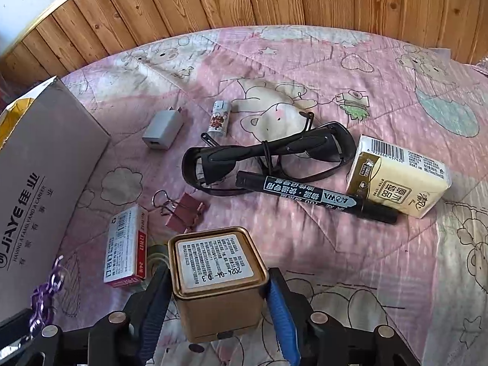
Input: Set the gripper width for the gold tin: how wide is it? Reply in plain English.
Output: Something like 2 inches.
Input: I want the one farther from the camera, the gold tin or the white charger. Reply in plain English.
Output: I'd go with the white charger.
